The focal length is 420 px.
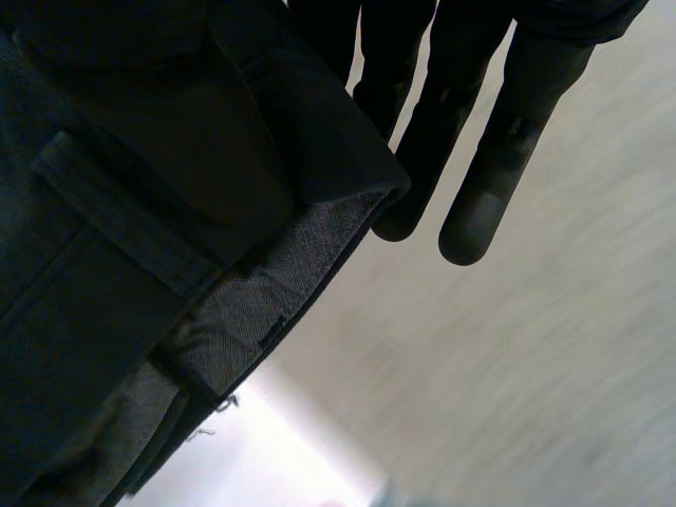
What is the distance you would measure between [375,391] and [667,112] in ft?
1.767

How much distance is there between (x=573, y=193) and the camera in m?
0.553

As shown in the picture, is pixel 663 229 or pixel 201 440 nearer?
pixel 201 440

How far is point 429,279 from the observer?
592mm

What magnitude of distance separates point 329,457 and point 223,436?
0.634 feet

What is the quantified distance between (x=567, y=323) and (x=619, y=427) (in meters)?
0.166

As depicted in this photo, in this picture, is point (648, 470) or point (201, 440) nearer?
point (201, 440)

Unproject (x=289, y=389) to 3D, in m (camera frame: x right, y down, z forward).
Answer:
(-0.068, 0.214, 0.638)

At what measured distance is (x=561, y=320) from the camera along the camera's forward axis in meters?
0.572

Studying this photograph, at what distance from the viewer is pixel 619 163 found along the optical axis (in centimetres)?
54.1

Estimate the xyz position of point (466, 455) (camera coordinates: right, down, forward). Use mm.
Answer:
(195, 304, 610)

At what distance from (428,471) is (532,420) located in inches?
6.72

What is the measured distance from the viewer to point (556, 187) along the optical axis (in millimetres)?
555

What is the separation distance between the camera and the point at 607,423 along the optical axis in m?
0.580

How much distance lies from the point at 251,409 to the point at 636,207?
57.4 cm

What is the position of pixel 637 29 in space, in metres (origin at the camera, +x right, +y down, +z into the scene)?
(0.383, -0.279, 0.521)

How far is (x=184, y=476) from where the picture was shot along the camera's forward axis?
0.398 m

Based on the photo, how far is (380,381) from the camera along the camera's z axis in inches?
24.28

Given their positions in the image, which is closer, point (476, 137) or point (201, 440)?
point (201, 440)

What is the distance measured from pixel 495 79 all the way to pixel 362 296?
0.347 m

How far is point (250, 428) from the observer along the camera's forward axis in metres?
0.517
